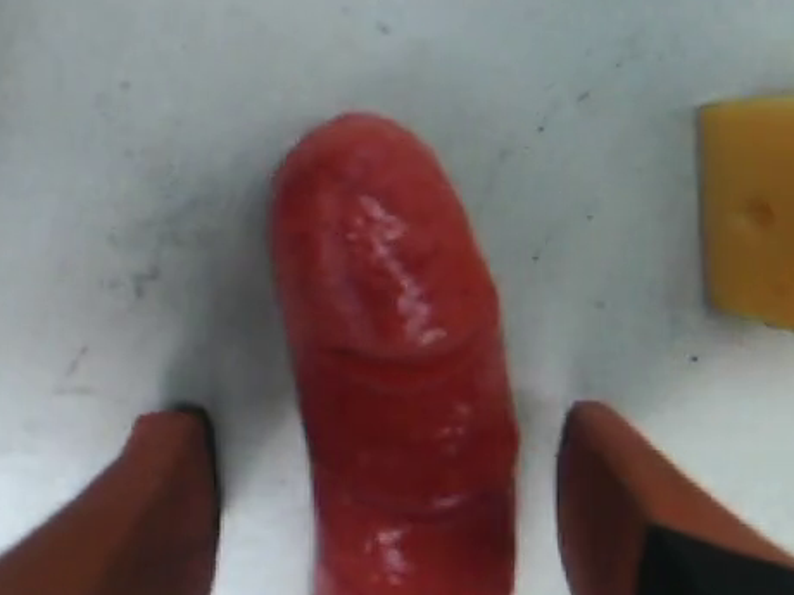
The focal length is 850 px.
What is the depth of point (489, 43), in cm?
11.7
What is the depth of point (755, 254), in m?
0.117
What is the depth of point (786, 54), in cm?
12.4
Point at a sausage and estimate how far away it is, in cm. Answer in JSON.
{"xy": [397, 442], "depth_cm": 10.1}
